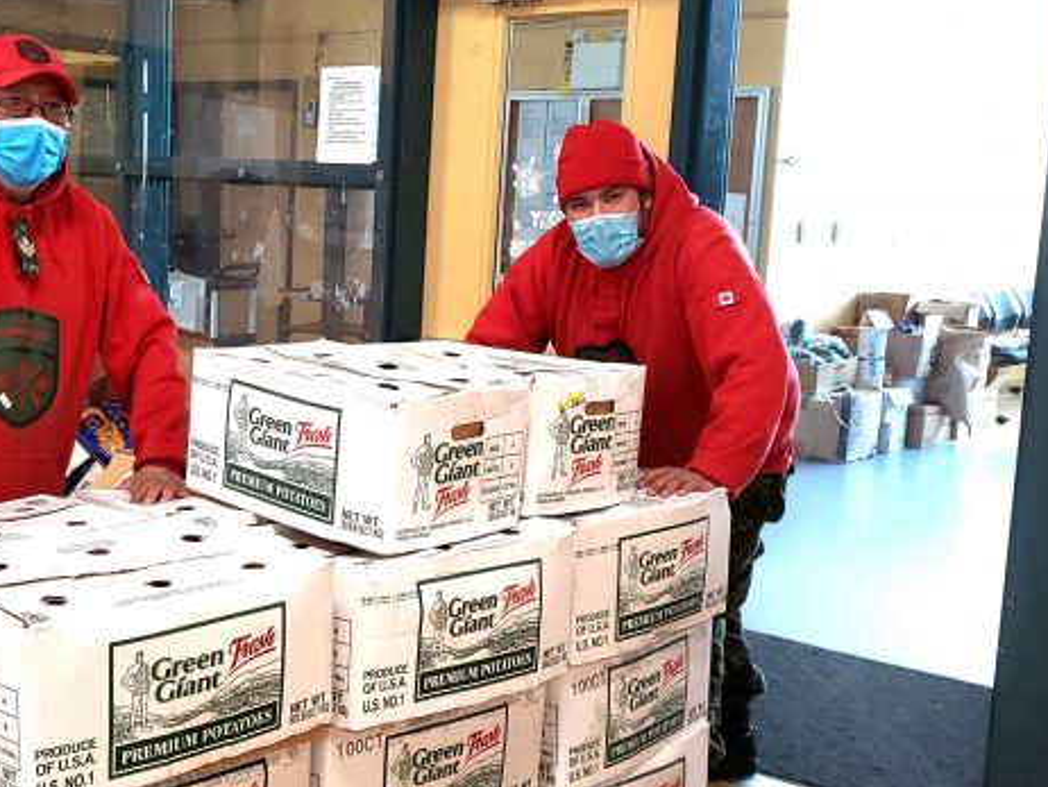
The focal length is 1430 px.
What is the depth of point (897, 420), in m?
8.18
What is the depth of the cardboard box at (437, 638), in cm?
184.3
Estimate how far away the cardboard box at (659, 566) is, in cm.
215.6
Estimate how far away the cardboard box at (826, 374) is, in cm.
750.8
